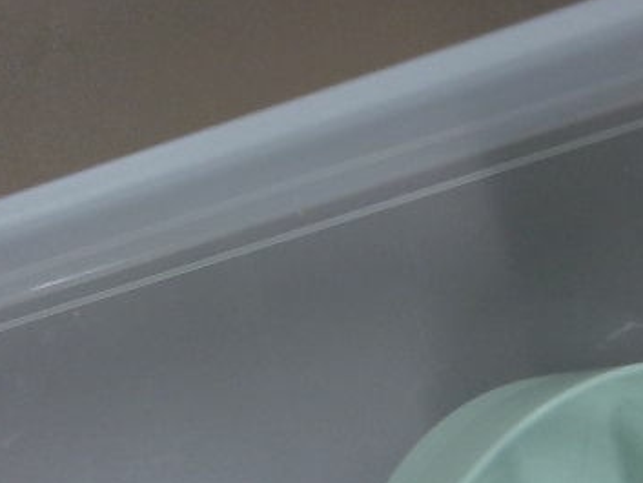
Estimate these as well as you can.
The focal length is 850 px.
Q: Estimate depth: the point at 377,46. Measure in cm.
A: It's 22.6 cm away.
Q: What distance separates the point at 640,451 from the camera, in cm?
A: I'd say 20.7 cm.
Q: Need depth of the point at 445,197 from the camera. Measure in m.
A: 0.223 m, roughly.
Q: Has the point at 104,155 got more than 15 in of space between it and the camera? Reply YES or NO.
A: NO
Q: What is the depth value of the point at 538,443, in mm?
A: Close to 211 mm.
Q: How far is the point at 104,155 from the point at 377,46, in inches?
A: Approximately 3.2 in.
